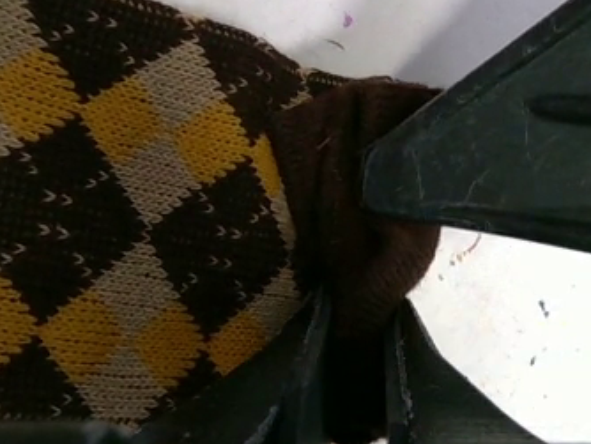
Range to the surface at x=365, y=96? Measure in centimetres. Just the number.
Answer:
14.3
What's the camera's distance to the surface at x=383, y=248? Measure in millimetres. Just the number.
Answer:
141
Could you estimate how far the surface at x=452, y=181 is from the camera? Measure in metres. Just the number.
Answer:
0.122
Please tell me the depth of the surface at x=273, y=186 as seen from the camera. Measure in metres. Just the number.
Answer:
0.140
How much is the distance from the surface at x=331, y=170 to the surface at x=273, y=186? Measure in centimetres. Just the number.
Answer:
1.2
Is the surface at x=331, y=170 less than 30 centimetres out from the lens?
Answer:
Yes
